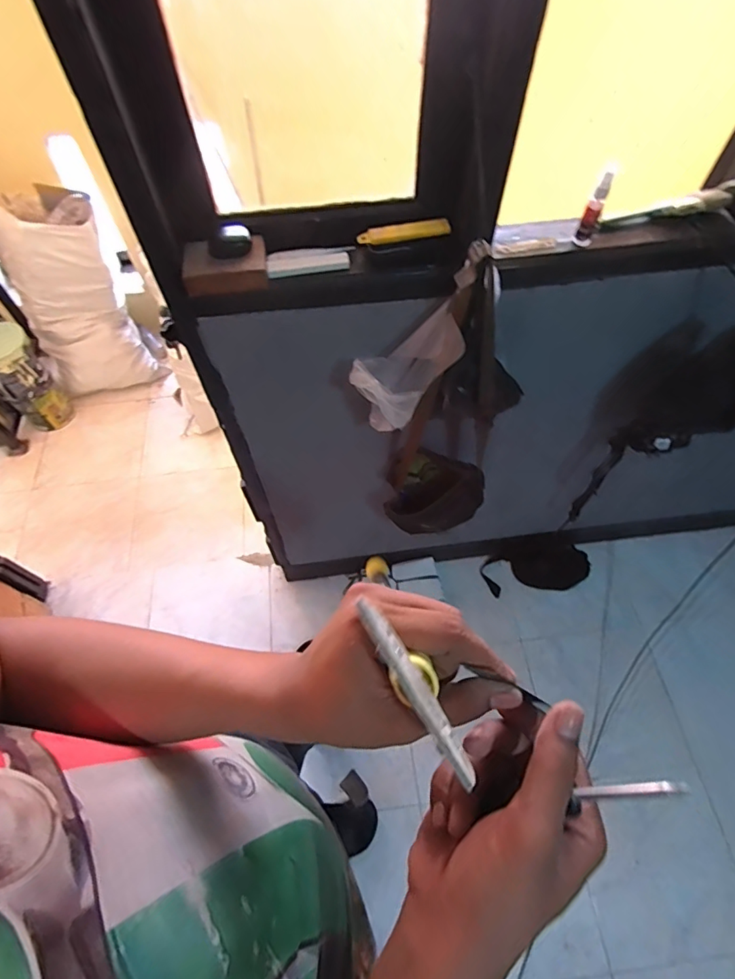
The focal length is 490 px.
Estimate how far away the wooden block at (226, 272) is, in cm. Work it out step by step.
Edge pixels: (182, 272), (266, 262)
Actual size ≈ 11.6 cm
Apparent size = sqrt((266 - 182)^2 + (272 - 262)^2) = 85 px
Distance from the camera = focal length * actual size / apparent size = 490 * 11.6 / 85 = 66.9 cm
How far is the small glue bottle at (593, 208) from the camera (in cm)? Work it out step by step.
Edge pixels: (610, 169), (578, 248)
Actual size ≈ 11.7 cm
Apparent size = sqrt((610 - 578)^2 + (248 - 169)^2) = 85 px
Distance from the camera = focal length * actual size / apparent size = 490 * 11.7 / 85 = 67.4 cm
